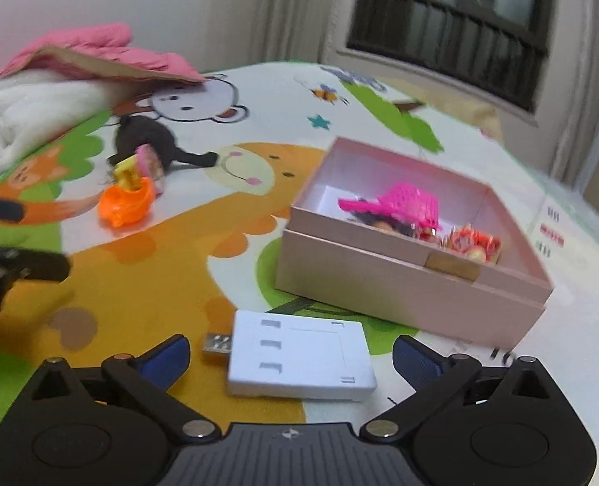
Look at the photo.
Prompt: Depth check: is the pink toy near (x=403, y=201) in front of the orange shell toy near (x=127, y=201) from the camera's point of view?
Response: no

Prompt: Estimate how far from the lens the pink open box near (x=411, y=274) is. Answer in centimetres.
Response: 18.5 cm

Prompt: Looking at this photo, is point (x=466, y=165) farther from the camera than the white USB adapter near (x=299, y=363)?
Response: yes

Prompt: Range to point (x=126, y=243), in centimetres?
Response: 22.8 cm

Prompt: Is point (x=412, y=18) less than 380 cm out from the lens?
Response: yes

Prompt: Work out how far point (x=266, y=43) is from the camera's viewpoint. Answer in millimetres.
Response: 1795 mm

